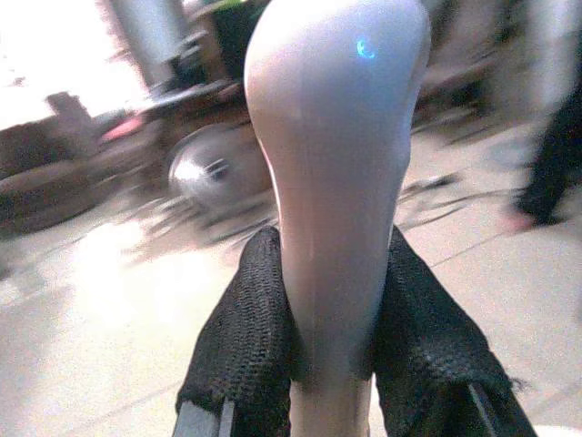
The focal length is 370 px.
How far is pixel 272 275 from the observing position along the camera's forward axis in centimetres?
6.9

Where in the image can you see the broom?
(337, 172)

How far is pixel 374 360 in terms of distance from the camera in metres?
0.076

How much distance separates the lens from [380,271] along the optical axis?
0.216 feet

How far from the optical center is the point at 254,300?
64 millimetres

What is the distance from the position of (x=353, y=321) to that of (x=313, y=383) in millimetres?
19

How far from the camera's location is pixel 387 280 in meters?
0.072

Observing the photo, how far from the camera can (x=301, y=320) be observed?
0.067 metres

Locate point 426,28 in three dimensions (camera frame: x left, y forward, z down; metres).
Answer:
(-0.025, 0.069, -0.036)

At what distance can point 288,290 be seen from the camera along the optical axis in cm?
6.7

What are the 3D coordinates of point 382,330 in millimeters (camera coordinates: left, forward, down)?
(-17, 71, 22)

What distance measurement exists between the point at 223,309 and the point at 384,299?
0.031 m

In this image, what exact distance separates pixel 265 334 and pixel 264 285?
0.033 ft

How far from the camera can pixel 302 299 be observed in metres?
0.066
